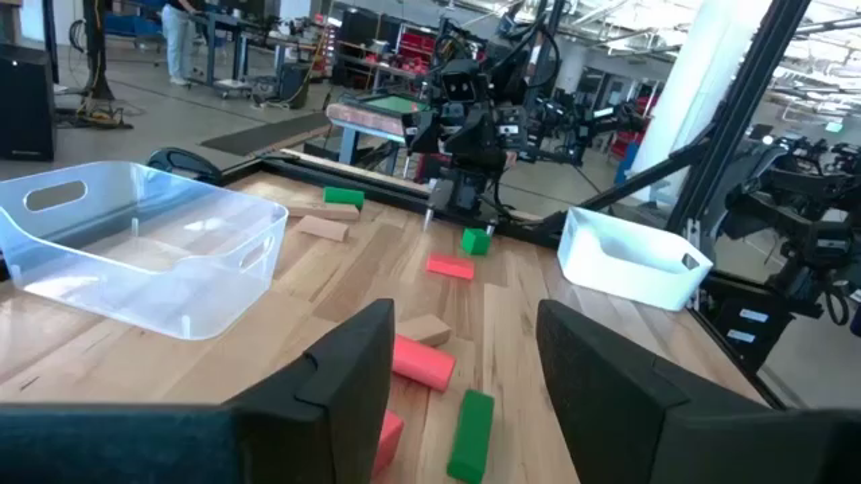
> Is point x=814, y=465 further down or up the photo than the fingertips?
down
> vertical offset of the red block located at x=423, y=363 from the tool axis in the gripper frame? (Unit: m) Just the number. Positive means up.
-0.154
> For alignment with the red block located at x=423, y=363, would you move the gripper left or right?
left
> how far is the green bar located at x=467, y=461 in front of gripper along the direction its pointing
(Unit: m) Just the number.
0.122
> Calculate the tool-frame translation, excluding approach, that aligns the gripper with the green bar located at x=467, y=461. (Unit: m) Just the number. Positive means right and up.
(0.012, -0.174)
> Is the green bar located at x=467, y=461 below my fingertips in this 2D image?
yes
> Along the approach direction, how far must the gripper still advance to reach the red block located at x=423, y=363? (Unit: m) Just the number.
0.203
